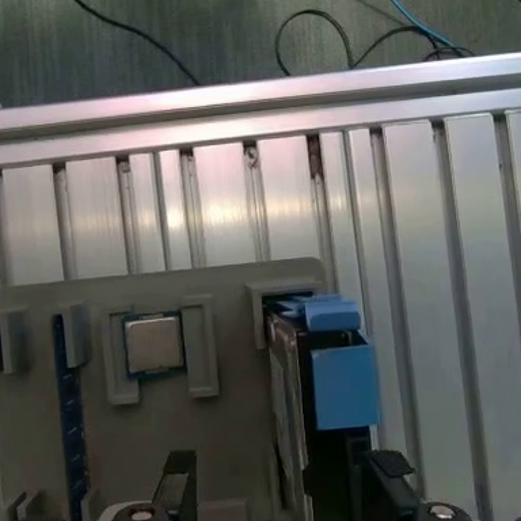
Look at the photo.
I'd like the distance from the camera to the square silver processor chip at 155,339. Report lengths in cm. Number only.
31.4

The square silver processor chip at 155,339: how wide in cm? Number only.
3.1

